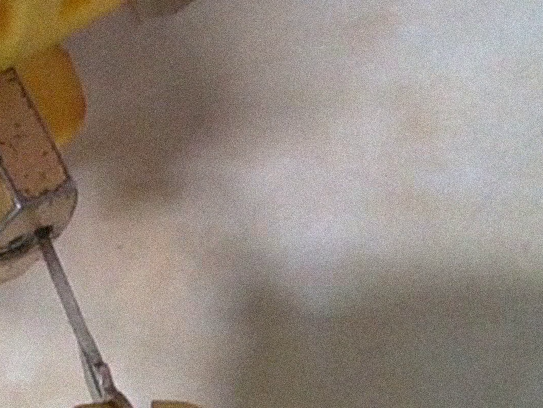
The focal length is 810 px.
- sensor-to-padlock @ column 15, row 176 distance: 8.4 cm
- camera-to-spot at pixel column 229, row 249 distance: 11.3 cm
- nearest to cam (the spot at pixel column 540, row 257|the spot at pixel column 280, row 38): The spot at pixel column 540, row 257
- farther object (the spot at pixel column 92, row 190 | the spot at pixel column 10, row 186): The spot at pixel column 92, row 190
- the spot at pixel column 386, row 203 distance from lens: 10.1 cm
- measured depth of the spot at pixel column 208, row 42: 12.6 cm
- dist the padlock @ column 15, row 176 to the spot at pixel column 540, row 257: 5.5 cm
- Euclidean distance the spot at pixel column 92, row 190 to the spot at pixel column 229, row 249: 3.3 cm
